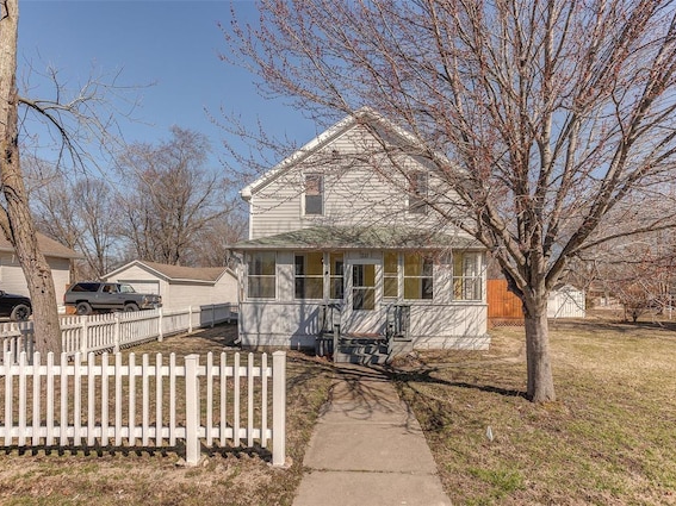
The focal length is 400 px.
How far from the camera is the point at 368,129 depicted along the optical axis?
5.45m

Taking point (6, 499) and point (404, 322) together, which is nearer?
point (6, 499)

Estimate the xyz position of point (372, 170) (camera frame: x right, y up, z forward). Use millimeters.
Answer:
(473, 1139, 5491)

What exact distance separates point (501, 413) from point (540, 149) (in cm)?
361

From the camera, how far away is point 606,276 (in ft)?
18.3

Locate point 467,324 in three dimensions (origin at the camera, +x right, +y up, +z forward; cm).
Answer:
(338, -187, 1044)

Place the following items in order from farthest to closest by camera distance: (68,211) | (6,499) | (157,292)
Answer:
(68,211) → (157,292) → (6,499)

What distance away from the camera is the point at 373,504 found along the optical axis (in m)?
3.16

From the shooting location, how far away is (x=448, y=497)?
10.9 ft

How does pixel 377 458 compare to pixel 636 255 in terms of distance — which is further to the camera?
pixel 636 255

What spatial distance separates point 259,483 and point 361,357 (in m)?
5.67

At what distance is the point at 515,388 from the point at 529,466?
2.88 meters

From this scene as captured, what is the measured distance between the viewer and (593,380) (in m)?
7.35

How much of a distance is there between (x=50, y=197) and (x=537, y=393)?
37127 mm

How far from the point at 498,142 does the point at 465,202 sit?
2.79ft

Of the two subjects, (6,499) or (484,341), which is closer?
(6,499)

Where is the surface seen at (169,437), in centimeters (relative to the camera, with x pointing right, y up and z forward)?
(-165, -181, 381)

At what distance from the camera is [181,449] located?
4.07 metres

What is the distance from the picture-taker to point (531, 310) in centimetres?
586

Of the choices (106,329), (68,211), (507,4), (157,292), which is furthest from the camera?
(68,211)

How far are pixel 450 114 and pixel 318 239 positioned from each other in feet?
18.7

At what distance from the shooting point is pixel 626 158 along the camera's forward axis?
194 inches

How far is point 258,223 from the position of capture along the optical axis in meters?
11.6
